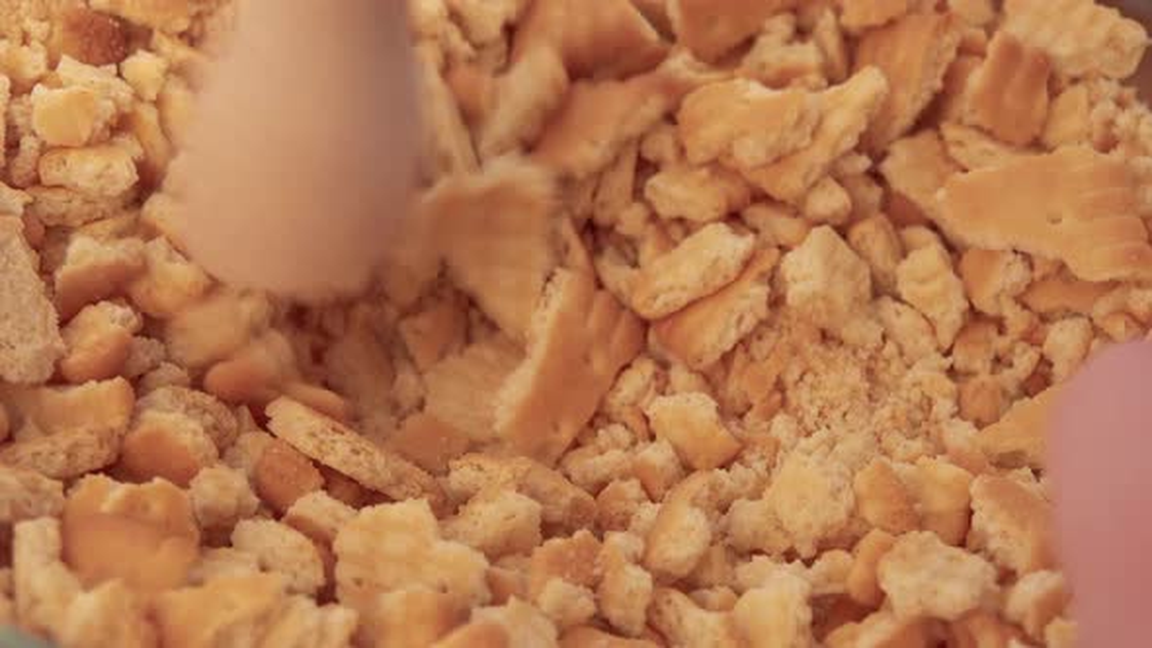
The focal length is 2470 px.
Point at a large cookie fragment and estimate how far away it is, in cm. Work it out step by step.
Location: (565, 365)
Opposite edges: (522, 451), (604, 291)
Apparent size = √((604 - 522)² + (451 - 291)²) = 180 px
Physical size ≈ 2.4 cm
Distance = focal length × physical size / apparent size = 2470 × 2.4 / 180 = 32.9 cm
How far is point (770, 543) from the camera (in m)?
0.304
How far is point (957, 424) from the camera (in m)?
0.322
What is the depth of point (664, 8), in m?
0.358
